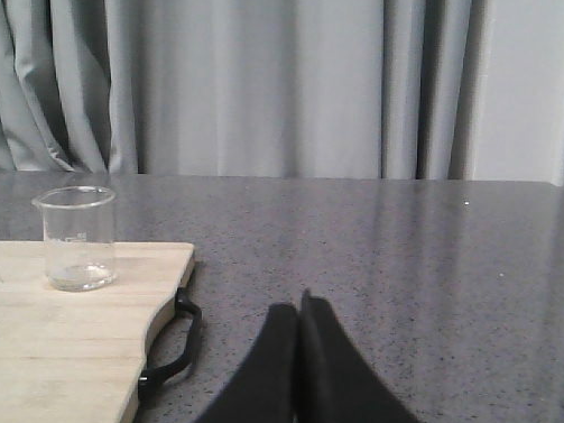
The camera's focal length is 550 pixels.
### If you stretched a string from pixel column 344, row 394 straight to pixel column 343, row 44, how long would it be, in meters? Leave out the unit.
0.702

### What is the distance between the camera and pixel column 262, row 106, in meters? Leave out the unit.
0.759

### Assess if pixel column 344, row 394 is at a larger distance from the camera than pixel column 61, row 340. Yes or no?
no

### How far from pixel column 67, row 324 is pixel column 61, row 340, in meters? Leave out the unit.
0.018

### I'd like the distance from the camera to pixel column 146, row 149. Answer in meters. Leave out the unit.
0.796

